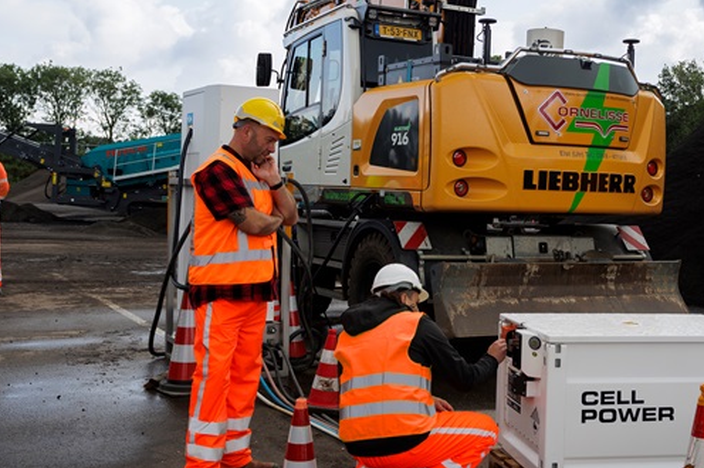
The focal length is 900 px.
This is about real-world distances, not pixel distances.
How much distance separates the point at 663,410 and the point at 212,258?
228 centimetres

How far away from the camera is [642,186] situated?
7173 millimetres

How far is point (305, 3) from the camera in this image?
9615 mm

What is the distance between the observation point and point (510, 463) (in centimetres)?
454

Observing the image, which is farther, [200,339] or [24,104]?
[24,104]

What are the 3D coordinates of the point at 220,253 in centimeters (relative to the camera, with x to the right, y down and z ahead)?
(-65, 9, 450)

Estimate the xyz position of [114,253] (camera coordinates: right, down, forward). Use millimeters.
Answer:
(-5027, 402, 19175)

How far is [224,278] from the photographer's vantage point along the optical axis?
4.46 m

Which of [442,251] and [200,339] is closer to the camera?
[200,339]

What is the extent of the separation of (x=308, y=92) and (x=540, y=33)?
2599 mm

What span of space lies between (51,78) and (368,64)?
66.9 meters

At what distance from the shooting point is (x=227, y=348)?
4.48 meters

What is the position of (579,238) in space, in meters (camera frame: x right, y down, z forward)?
(1.89, 0.04, 7.37)

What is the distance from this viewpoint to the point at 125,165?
2752 cm

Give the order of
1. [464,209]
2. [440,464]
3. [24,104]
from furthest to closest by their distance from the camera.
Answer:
[24,104] → [464,209] → [440,464]

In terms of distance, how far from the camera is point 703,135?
15.5 metres

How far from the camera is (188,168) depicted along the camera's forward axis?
7.11 meters

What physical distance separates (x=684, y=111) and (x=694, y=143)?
21.5 meters

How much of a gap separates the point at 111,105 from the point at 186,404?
68.1 meters

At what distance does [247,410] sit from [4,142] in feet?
79.9

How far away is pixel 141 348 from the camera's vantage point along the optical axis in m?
8.39

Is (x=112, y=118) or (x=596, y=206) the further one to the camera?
(x=112, y=118)

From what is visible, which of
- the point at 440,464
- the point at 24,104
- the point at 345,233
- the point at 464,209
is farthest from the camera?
the point at 24,104
